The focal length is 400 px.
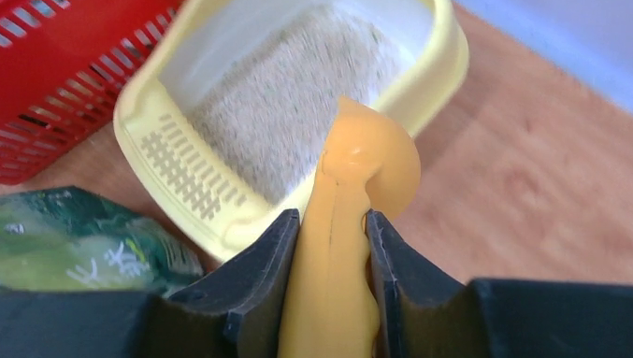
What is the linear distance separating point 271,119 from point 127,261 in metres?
0.24

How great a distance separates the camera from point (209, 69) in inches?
20.99

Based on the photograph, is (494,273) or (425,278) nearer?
(425,278)

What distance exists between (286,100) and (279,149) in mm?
66

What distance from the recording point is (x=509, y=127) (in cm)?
47.8

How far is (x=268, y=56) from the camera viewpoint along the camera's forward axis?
54.0 centimetres

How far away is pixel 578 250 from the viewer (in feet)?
1.42

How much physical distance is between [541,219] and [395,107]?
0.23 metres

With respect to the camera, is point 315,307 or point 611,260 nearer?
point 315,307

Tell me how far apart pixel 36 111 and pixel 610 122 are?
2.183 ft

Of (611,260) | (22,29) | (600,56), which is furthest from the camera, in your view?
(600,56)

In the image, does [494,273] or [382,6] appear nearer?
[494,273]

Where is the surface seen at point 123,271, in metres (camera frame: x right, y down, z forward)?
(-0.164, 0.079, 0.347)

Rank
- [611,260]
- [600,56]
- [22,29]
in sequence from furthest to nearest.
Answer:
[600,56] → [611,260] → [22,29]

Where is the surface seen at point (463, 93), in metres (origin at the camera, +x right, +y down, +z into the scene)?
(0.186, -0.108, 0.498)

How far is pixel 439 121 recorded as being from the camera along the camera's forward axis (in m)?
0.49

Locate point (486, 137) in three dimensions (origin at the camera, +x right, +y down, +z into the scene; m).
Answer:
(0.207, -0.050, 0.479)

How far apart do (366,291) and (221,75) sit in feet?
1.61

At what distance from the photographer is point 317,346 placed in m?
0.09

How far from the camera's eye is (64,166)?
54.7cm

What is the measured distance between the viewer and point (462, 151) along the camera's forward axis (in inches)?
18.83

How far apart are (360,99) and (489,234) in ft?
0.73

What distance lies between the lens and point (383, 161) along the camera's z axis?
174 mm
